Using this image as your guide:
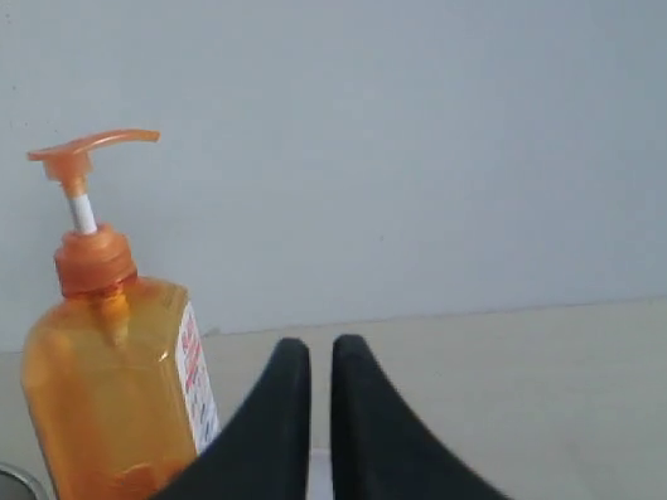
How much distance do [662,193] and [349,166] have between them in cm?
32.7

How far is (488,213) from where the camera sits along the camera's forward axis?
681mm

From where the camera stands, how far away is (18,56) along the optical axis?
670 millimetres

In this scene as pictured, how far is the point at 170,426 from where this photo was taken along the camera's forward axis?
12.11 inches

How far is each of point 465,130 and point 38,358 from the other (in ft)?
1.581

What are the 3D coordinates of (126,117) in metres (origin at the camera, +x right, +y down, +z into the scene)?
(-0.231, -0.148, 0.684)

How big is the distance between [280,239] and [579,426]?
36.1cm

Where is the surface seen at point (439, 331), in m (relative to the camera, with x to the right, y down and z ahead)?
(0.119, 0.092, 0.707)

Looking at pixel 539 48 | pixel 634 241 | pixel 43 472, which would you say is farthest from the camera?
pixel 634 241

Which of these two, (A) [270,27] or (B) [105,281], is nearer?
(B) [105,281]

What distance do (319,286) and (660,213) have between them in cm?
37.7

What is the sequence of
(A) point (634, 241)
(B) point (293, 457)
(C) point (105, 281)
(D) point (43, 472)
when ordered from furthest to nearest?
(A) point (634, 241) > (D) point (43, 472) > (C) point (105, 281) > (B) point (293, 457)

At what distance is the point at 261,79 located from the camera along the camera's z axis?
65.3 centimetres

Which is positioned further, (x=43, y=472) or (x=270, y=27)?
(x=270, y=27)

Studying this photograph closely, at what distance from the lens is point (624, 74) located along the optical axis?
61.1 centimetres

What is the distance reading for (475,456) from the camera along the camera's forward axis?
0.502 meters

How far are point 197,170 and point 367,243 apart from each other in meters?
0.210

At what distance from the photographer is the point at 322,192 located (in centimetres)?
69.1

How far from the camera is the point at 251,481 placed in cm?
7.2

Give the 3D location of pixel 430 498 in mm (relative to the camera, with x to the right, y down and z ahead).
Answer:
(10, 26, 68)

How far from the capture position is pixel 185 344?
1.065 ft

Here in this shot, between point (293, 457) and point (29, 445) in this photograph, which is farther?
point (29, 445)

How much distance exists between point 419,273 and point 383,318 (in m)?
0.071
